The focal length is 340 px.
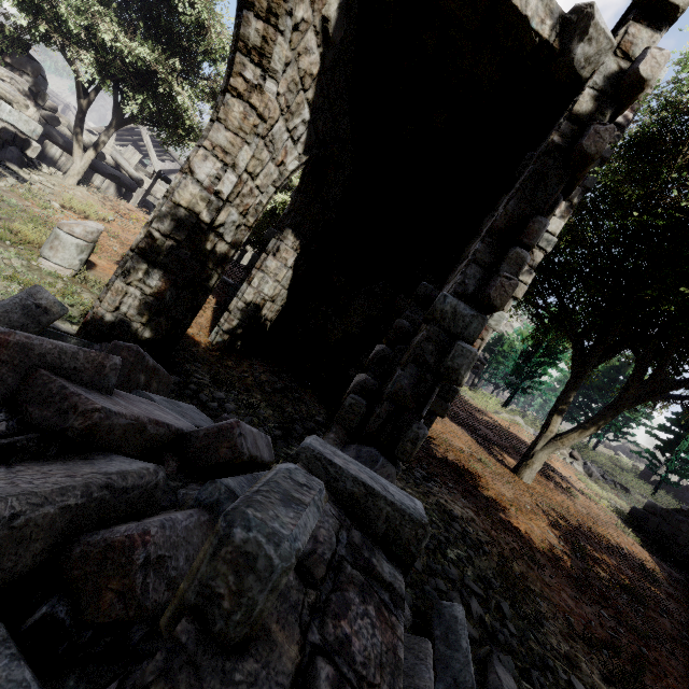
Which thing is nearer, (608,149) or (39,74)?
(608,149)

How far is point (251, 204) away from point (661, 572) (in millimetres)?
12801

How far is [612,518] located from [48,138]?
81.3ft

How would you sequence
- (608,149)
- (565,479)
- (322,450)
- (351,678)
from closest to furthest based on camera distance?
(351,678), (322,450), (608,149), (565,479)

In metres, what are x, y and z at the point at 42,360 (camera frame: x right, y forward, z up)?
(-1.52, 1.73, -0.08)

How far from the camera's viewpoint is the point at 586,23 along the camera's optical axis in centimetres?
337

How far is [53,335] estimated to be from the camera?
3.06 metres

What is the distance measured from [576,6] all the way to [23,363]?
5457 millimetres

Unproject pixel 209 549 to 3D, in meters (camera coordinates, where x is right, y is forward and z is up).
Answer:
(-0.34, 0.86, -0.51)

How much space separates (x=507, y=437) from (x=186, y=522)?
14.8m

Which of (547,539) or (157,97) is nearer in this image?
(547,539)

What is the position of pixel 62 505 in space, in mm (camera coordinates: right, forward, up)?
(-897, 1098, -513)

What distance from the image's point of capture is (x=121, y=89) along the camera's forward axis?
33.9 ft

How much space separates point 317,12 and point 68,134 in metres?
18.6

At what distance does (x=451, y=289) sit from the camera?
351 centimetres

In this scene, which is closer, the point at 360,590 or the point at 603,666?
the point at 360,590

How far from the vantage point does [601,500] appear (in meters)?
12.7

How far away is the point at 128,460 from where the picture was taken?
1534 mm

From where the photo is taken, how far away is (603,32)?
133 inches

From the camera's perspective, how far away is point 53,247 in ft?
17.3

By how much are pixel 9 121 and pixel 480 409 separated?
20.3 meters

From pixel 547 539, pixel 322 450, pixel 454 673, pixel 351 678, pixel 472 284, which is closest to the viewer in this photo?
pixel 351 678

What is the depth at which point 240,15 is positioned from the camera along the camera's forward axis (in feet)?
11.0
